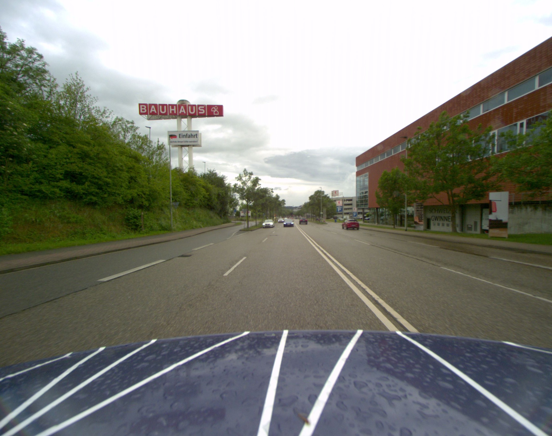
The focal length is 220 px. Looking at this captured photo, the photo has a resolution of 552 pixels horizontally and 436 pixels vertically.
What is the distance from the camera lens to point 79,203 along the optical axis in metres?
15.3

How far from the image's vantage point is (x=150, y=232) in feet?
65.5

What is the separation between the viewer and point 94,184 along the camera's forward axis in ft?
53.6

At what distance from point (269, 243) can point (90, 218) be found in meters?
12.3

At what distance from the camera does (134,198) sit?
66.1 feet

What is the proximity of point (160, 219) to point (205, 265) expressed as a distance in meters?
18.3

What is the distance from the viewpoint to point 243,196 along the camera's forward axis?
1185 inches

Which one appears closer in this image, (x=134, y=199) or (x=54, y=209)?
(x=54, y=209)

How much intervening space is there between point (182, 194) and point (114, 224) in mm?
14823

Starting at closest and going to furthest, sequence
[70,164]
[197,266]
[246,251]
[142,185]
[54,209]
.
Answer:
[197,266], [246,251], [54,209], [70,164], [142,185]

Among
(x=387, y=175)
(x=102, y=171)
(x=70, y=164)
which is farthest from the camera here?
(x=387, y=175)

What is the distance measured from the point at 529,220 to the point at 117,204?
34860 mm

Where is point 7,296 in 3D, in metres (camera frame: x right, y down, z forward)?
(-6.26, 1.84, 5.45)

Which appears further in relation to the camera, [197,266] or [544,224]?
[544,224]

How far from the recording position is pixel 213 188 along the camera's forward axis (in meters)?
42.7

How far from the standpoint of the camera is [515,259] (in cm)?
813

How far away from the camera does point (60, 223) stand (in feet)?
44.1

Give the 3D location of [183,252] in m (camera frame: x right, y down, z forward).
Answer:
(-4.90, 1.84, 11.95)

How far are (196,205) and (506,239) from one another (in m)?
37.4

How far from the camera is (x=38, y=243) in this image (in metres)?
11.8

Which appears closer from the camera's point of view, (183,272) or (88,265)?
(183,272)

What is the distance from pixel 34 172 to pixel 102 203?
4.67 metres

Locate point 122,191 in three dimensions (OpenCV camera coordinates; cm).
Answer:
(-1219, -208, 1820)
